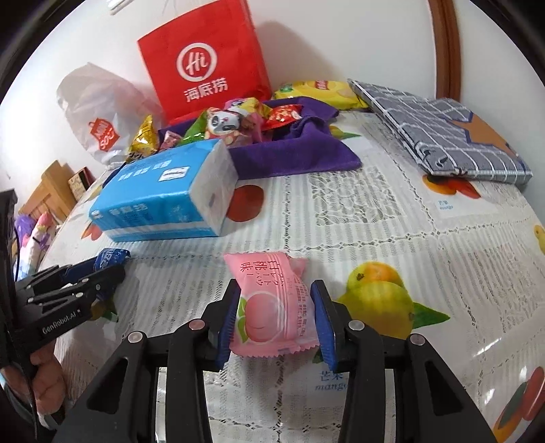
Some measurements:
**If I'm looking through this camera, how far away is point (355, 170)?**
200 millimeters

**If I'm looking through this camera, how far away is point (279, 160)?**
205 millimeters

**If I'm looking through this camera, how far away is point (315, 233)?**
157 millimeters

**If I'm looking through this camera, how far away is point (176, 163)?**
158 millimeters

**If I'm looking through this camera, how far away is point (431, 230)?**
135 millimeters

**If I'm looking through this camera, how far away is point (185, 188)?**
135 millimeters

